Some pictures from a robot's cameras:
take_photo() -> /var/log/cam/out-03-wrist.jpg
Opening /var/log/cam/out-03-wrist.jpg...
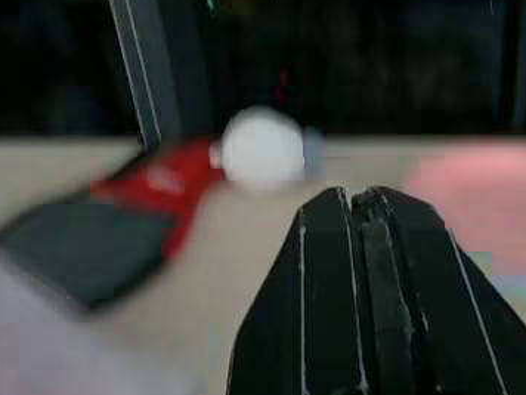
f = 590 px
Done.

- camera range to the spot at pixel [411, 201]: 8.5 centimeters.
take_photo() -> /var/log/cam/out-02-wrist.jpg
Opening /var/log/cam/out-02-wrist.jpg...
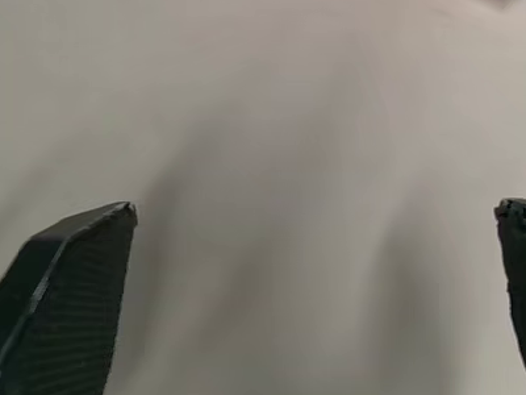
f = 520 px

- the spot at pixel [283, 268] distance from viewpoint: 12.8 centimeters.
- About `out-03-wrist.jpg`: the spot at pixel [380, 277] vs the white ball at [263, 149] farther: The white ball at [263, 149].
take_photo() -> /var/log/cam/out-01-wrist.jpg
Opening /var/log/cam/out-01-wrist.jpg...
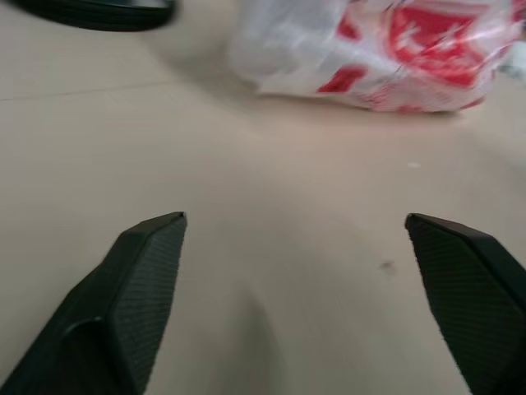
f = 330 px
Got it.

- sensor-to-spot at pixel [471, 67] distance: 25.8 centimeters.
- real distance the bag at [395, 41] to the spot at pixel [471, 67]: 7.9 centimeters.
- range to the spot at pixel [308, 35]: 20.0 centimeters.
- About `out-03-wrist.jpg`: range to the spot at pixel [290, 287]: 7.0 centimeters.
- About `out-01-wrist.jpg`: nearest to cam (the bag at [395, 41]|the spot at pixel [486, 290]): The spot at pixel [486, 290].
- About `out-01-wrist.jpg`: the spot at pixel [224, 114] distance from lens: 22.3 centimeters.
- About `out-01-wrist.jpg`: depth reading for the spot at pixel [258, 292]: 13.1 centimeters.
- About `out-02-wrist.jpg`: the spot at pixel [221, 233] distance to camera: 13.1 centimeters.
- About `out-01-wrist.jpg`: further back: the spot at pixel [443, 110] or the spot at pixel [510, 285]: The spot at pixel [443, 110].
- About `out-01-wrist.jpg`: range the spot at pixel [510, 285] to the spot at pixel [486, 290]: 0.5 centimeters.
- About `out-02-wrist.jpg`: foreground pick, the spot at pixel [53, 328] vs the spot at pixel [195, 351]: The spot at pixel [53, 328].
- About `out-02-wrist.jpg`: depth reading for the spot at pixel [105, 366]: 8.5 centimeters.
